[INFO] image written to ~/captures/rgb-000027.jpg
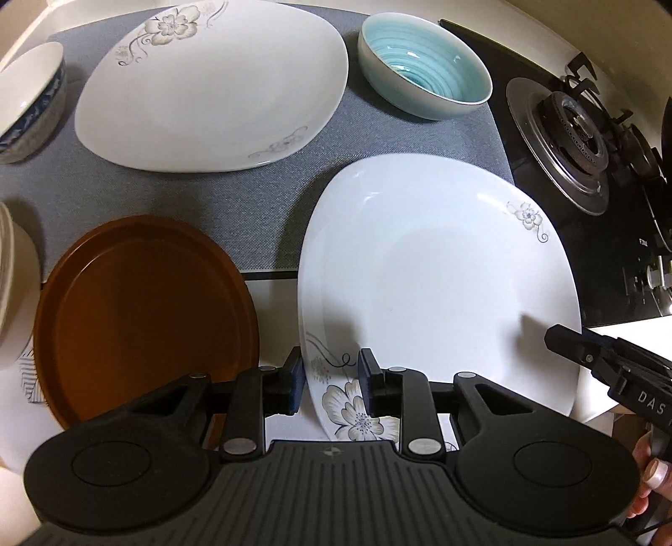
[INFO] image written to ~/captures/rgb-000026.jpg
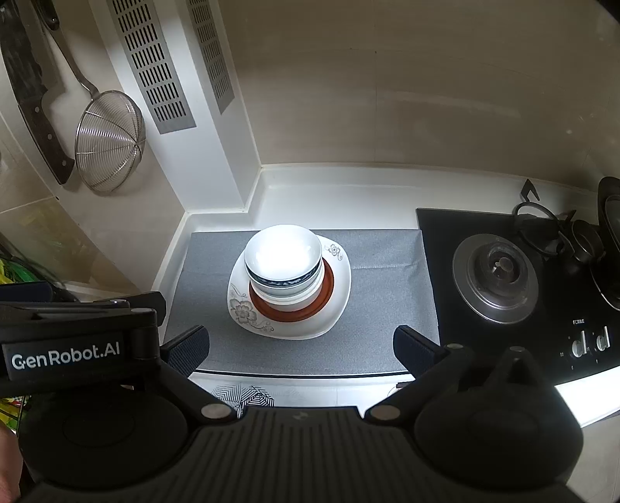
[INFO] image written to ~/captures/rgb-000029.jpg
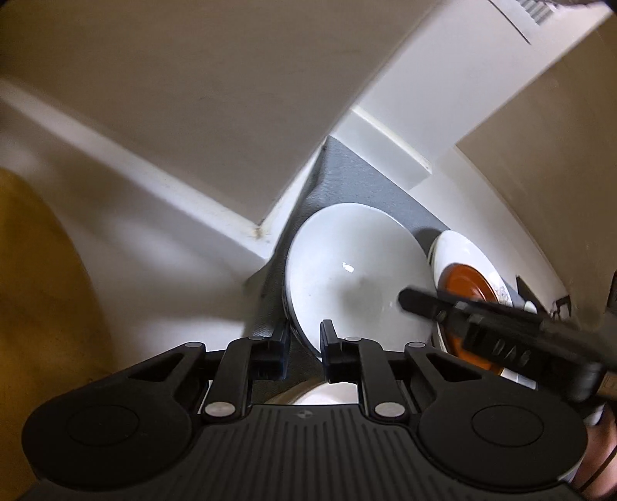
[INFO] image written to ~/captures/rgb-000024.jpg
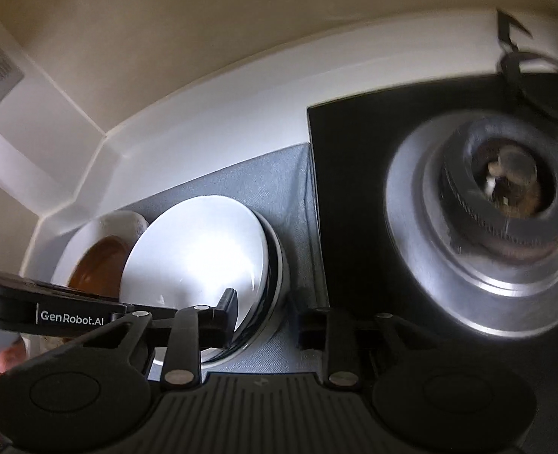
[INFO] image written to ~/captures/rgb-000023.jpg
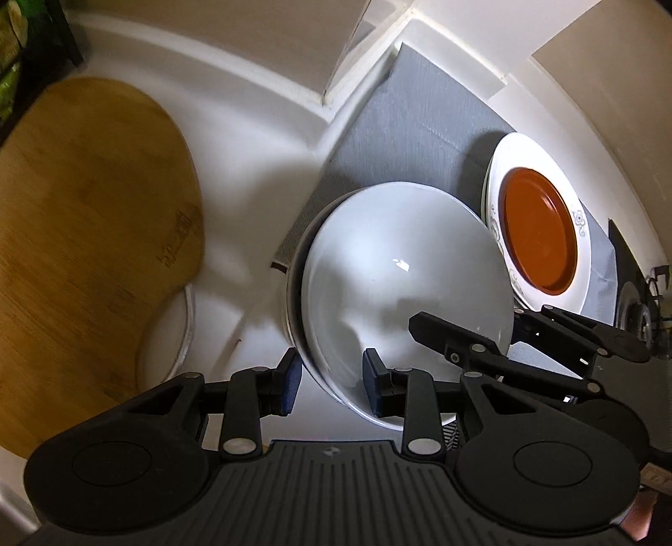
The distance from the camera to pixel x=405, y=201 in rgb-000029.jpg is 32.8 centimetres.
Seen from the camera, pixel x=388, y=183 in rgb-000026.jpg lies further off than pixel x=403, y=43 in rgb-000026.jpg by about 26.1 centimetres.
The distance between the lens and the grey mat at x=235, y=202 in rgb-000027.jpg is 19.7 centimetres.
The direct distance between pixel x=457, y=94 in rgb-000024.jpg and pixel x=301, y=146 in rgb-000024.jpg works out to 18.6 centimetres.
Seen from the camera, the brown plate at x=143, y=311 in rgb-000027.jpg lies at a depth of 16.5 centimetres.
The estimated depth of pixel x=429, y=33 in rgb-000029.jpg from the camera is 19.6 centimetres.
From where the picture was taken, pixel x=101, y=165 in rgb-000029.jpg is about 12.8 centimetres away.
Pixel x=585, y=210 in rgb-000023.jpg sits 37.4 centimetres from the camera.
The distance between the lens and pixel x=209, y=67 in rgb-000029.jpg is 8.3 centimetres.
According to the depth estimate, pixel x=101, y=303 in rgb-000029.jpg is 14.2 centimetres from the camera.
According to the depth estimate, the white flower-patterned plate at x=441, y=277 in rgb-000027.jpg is 20.6 centimetres from the camera.
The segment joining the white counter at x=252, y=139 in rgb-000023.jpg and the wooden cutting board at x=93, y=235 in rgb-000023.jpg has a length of 14.7 centimetres.
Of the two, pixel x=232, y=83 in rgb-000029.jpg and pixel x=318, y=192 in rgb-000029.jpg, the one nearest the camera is pixel x=232, y=83 in rgb-000029.jpg.
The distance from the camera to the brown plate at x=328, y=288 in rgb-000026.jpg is 48.4 centimetres.
